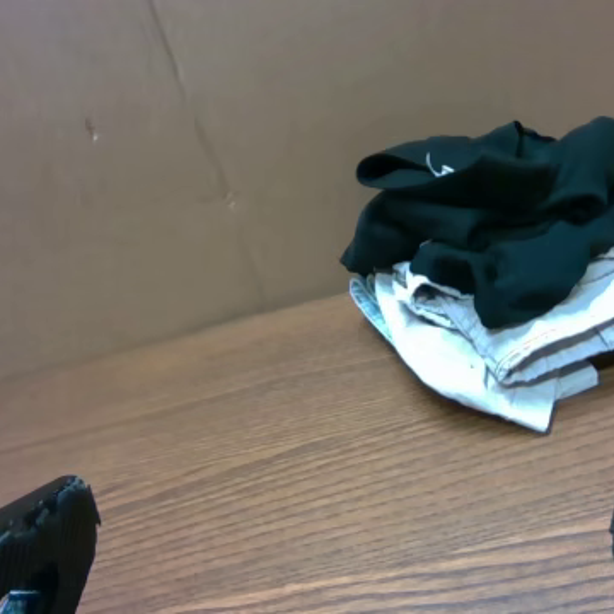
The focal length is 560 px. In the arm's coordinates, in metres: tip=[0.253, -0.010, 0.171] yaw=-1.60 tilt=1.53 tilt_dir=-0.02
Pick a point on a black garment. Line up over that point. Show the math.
Black garment: pixel (522, 210)
Spot straight below the gripper: below the picture
Error right in the picture: about 0.102 m
Error up in the picture: about 0.310 m
Picture right, in the arm's axes = (cos(yaw), sin(yaw)) = (cos(-1.60), sin(-1.60)) = (-0.029, -1.000)
Picture up, in the arm's axes = (-sin(yaw), cos(yaw)) = (1.000, -0.029)
Move = error right * picture right + error up * picture up = 0.102 * (-0.029, -1.000) + 0.310 * (1.000, -0.029) = (0.307, -0.111) m
Goal = tip + move = (0.253, -0.010) + (0.307, -0.111) = (0.560, -0.121) m
Distance to move = sqrt(0.307^2 + (-0.111)^2) = 0.326 m
Lined up before moving (within 0.02 m)? 0.326 >= 0.02, so no
